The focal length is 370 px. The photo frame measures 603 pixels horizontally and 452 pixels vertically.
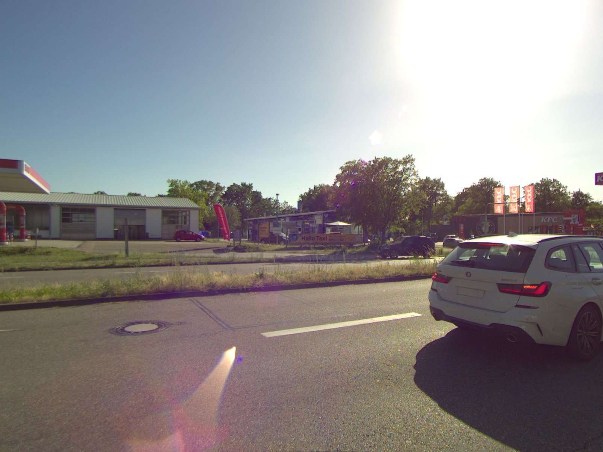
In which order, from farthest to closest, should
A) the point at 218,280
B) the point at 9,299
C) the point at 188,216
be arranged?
the point at 188,216 > the point at 218,280 > the point at 9,299

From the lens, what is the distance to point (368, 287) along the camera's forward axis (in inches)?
364

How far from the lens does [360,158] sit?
113ft

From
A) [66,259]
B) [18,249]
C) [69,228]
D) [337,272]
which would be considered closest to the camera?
[337,272]

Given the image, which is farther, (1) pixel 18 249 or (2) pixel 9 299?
(1) pixel 18 249

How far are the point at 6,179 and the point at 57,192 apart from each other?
2276 cm

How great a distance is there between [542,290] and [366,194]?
27.3m

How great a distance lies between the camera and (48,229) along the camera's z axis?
48240mm

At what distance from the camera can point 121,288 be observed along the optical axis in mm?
7977

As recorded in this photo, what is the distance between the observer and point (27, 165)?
2970cm

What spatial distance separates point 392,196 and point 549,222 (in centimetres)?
5564

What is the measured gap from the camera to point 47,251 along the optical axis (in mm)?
25147

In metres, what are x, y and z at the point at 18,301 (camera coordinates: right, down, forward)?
(-5.07, 1.30, 6.90)

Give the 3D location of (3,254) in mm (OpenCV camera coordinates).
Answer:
(-16382, 1491, 21258)

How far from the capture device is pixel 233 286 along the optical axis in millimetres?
8785

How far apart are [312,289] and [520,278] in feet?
18.0

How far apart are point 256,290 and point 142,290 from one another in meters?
2.48

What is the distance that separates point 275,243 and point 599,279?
101 ft

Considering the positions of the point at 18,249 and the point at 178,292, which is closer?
the point at 178,292

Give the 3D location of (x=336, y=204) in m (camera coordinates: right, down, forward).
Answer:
(3.19, -1.85, 32.98)

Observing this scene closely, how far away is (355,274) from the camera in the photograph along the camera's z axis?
35.2ft

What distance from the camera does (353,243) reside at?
3760 cm

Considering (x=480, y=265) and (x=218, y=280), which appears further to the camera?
(x=218, y=280)
